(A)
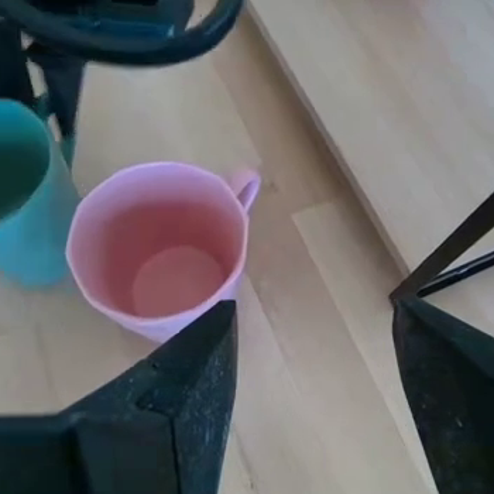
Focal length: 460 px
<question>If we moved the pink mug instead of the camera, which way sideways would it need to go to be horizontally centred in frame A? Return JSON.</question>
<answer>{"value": "right"}</answer>
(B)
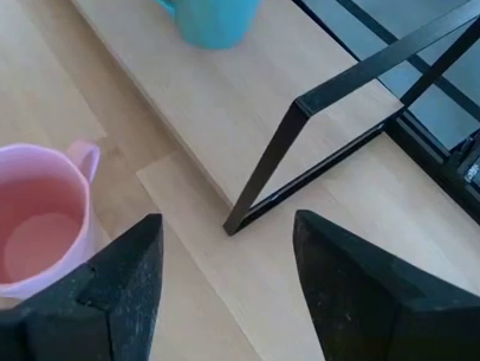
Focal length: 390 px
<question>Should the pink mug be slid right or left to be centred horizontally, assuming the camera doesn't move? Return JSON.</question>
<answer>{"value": "right"}</answer>
